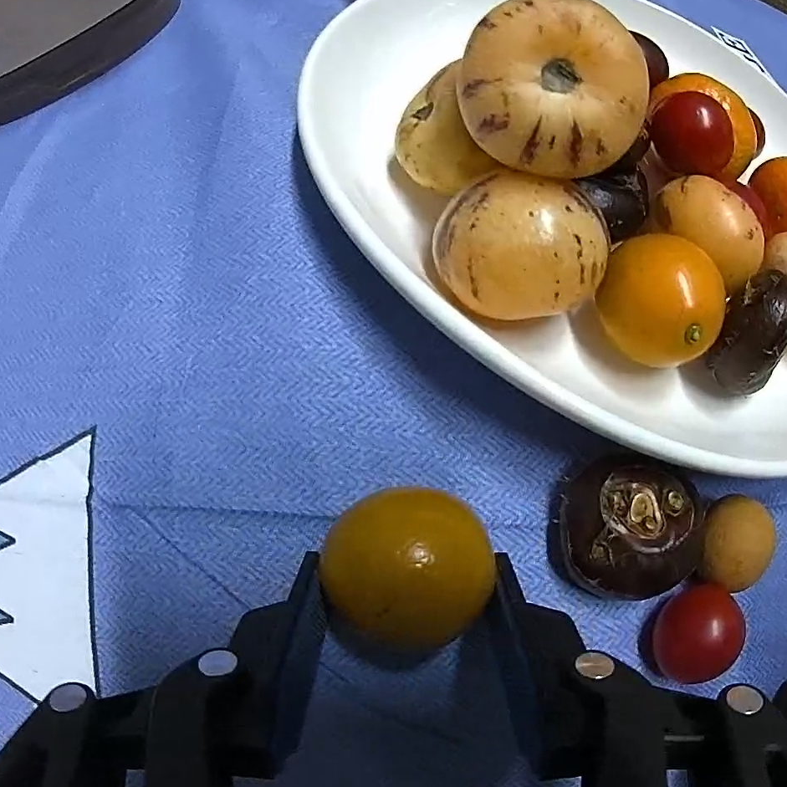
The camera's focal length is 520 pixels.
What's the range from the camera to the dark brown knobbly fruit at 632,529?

0.115 m

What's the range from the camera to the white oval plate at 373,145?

0.147 m

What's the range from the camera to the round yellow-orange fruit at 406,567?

0.096 m

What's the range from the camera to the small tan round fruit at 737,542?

0.115 m

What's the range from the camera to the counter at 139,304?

0.142 m

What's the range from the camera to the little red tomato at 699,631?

0.109 m

